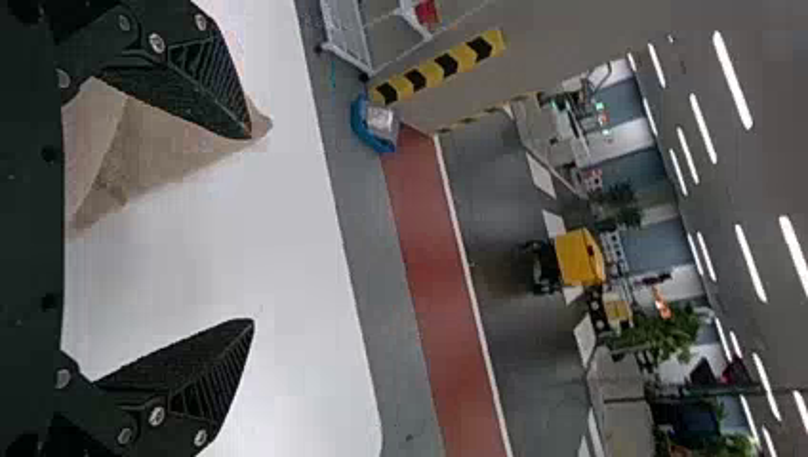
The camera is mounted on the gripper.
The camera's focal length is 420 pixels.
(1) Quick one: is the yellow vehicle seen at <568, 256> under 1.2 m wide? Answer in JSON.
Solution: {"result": true}
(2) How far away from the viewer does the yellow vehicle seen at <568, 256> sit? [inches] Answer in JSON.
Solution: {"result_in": 170.9}
